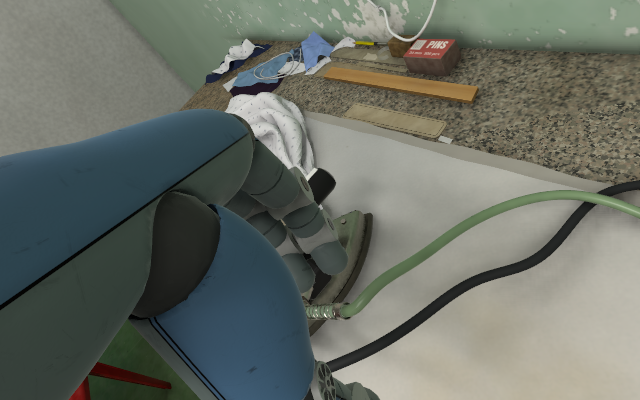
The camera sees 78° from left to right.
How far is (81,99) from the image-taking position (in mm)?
2108

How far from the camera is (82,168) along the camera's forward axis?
9.6 centimetres

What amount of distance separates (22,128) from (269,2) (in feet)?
5.42

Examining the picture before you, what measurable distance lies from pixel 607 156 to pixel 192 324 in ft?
1.77

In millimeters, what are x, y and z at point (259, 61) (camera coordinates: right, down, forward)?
(-178, -407, 1171)

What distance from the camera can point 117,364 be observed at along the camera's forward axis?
190.8cm

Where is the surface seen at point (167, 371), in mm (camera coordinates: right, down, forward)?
(-658, 740, 1719)

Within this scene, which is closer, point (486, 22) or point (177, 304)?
point (177, 304)

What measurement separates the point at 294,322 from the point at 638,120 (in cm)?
55.3

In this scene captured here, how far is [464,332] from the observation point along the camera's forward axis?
0.43 m

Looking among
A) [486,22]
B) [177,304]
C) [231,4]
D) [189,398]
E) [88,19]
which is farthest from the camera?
[88,19]

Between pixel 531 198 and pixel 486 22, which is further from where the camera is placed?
pixel 486 22

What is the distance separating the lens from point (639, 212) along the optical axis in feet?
1.28

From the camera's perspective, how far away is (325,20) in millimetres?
956

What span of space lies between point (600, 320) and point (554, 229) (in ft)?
0.35

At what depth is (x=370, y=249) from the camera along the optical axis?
55.1cm

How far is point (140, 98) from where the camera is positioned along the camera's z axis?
7.501 ft

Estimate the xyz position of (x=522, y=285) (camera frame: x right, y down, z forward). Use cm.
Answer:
(21.5, 9.1, 42.4)

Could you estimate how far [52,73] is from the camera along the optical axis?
2.00 m

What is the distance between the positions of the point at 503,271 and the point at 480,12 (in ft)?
1.54

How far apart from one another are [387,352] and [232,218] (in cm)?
38.5

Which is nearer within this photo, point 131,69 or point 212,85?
point 212,85

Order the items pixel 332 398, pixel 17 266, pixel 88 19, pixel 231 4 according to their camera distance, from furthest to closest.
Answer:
pixel 88 19 > pixel 231 4 > pixel 332 398 > pixel 17 266
